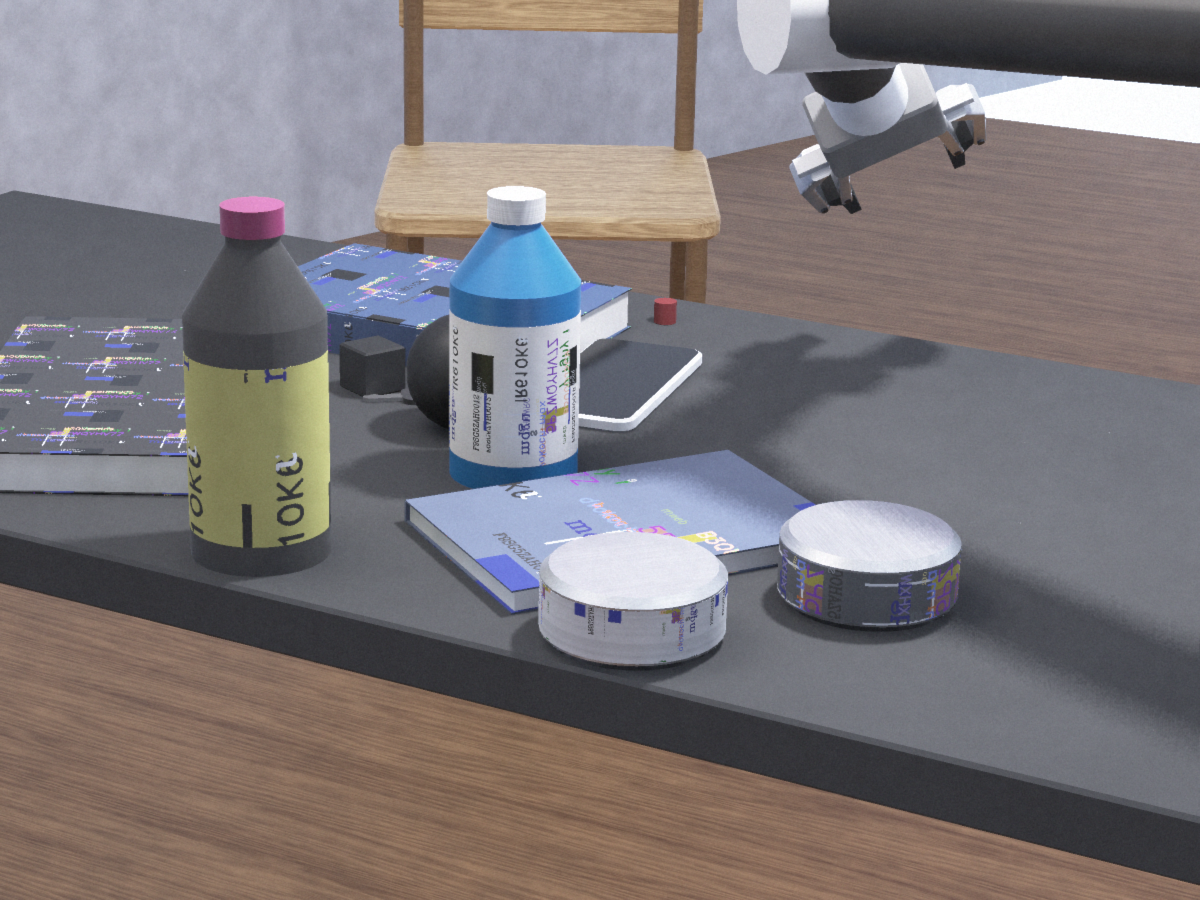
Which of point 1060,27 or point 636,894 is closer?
point 1060,27

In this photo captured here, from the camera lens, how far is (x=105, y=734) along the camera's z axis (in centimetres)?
270.0

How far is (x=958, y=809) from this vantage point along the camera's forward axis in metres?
1.005

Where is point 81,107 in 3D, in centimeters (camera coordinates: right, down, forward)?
(-89.2, -58.9, 419.2)

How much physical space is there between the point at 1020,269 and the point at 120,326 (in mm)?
3336

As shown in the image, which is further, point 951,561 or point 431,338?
point 431,338

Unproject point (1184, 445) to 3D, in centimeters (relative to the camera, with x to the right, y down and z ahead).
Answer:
(32.8, -0.3, 136.9)

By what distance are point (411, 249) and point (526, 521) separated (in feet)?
7.535

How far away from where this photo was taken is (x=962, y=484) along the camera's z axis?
1302 millimetres

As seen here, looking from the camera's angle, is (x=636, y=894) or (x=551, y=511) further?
(x=636, y=894)

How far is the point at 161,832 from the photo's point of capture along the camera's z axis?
2.495 meters

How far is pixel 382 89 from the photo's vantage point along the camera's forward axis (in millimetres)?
4677

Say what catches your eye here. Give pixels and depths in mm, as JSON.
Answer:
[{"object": "bottle", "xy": [514, 350], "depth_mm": 1247}, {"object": "phone", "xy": [628, 381], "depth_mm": 1429}]

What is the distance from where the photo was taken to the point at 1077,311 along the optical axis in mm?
4348

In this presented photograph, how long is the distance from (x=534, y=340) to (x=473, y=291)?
0.040 m

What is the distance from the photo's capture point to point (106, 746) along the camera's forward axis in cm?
267.2

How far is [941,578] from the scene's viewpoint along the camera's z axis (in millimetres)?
1118

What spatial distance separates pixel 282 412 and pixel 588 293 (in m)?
0.429
